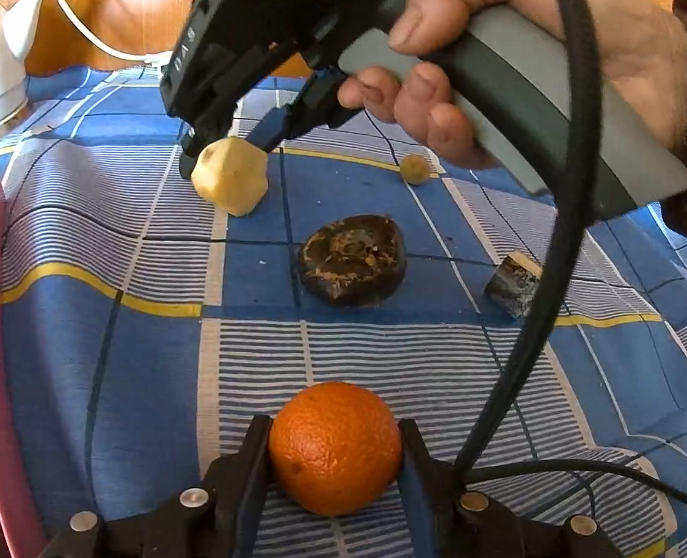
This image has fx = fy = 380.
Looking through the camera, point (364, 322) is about 16.6 cm away.
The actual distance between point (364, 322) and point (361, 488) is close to 8.6 cm.
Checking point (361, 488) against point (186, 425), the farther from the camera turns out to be point (186, 425).
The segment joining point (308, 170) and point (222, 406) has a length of 18.2 cm.
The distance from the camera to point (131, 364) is 10.9 cm.
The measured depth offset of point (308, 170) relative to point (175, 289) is 10.3 cm.
